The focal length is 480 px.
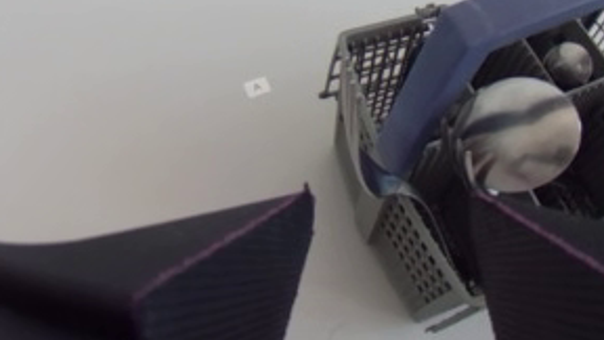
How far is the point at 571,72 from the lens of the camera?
0.230m

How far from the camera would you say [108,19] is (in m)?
0.391

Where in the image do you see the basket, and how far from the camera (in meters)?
(420,250), 0.223 meters

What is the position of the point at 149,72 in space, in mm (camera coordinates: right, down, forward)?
(-126, -74, 369)

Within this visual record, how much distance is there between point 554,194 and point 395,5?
0.217 metres

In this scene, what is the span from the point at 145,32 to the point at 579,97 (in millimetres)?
340

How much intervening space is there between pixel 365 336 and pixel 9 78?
0.357 meters

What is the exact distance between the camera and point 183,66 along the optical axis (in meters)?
0.371

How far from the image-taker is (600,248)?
5.5 cm

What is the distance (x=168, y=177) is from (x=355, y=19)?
20.3 cm

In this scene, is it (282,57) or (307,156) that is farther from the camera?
(282,57)

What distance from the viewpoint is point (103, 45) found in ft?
1.245

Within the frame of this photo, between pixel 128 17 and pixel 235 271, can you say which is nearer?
pixel 235 271

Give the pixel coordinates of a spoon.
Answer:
(519, 135)

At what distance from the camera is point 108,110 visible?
0.354 metres

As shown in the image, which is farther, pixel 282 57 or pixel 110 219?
pixel 282 57

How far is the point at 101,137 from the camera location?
345 millimetres

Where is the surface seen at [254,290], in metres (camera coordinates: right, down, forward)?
(-0.009, 0.021, 0.082)

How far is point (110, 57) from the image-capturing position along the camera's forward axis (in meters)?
0.374
